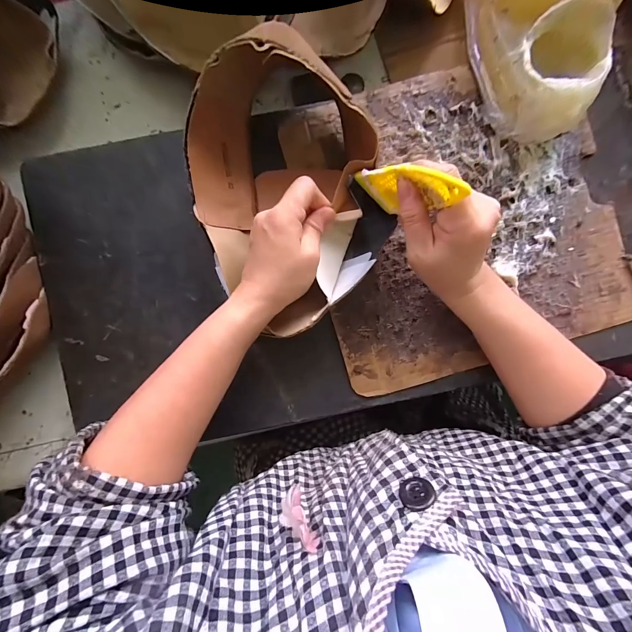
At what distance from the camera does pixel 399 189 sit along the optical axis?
21.9 centimetres

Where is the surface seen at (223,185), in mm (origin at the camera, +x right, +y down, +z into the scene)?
(-85, -119, 284)

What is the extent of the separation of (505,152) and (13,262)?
472 millimetres

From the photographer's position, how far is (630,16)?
1.033 ft

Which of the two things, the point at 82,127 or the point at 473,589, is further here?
the point at 82,127

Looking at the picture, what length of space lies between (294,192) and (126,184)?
18.6 cm

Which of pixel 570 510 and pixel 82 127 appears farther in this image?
pixel 82 127

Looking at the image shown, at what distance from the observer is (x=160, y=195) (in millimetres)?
306

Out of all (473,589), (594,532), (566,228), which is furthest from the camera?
(566,228)

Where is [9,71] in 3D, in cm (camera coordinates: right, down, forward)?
(-29.5, -23.5, 29.8)

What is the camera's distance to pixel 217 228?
270 mm

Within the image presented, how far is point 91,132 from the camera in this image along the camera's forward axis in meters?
0.325

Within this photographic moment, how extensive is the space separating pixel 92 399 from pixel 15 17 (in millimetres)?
365

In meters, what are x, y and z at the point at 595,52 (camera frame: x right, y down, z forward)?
(0.227, -0.214, 0.252)

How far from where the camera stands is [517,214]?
0.973 ft

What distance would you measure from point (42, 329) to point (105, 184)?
153 mm

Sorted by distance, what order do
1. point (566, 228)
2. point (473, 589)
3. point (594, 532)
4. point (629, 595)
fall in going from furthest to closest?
1. point (566, 228)
2. point (594, 532)
3. point (629, 595)
4. point (473, 589)

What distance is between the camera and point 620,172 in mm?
304

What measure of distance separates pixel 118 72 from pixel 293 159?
8.51 inches

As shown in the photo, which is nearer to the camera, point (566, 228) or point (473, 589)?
point (473, 589)

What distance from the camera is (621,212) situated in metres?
0.305

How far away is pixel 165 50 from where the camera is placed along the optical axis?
0.272 meters

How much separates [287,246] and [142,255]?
16.6cm
